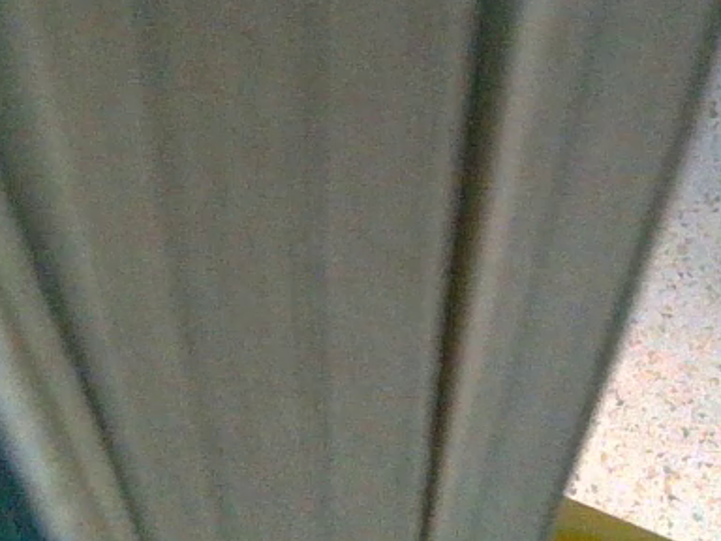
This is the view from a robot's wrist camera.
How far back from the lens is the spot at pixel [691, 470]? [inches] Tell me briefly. Approximately 10.1 inches.
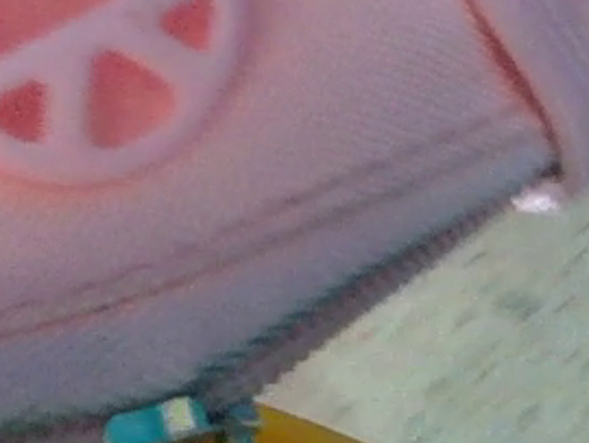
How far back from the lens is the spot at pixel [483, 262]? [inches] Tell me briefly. Approximately 6.5 inches.
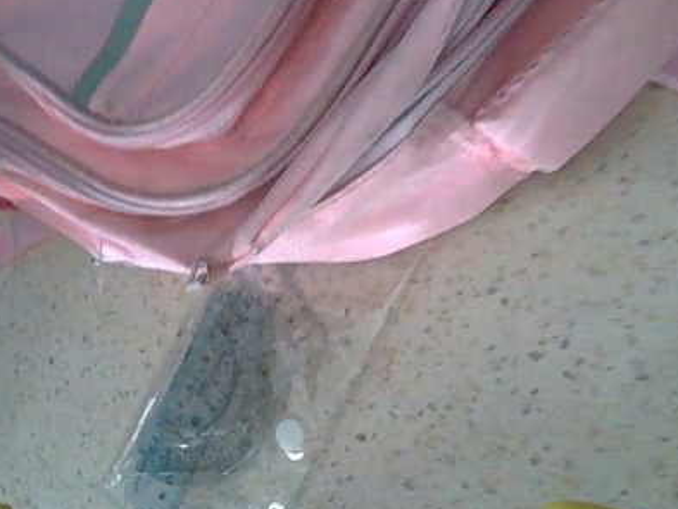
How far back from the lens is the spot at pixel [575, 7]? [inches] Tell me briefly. Approximately 7.4 inches.
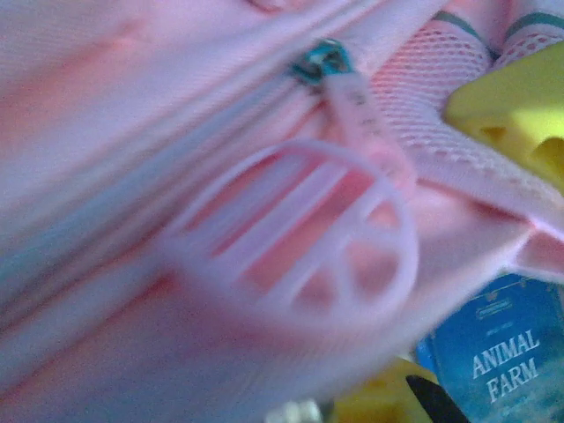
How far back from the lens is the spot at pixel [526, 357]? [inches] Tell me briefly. Approximately 9.8 inches.
